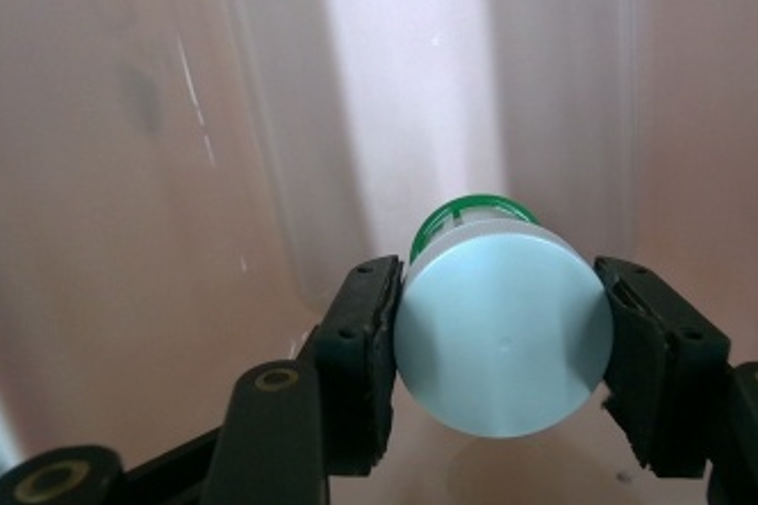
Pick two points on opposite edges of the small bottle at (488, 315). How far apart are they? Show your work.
True size: about 3.7 cm
Endpoints: (403, 298), (610, 340)
Size in the image = sqrt((610 - 403)^2 + (340 - 298)^2) = 211 px
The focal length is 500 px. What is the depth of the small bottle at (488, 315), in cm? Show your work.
Distance = focal length * true size / size in the image = 500 * 3.7 / 211 = 8.8 cm
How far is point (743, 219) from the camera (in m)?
0.20
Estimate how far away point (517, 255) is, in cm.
8.1
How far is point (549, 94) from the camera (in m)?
0.18
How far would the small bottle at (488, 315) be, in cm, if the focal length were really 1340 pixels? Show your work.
Distance = focal length * true size / size in the image = 1340 * 3.7 / 211 = 23.5 cm
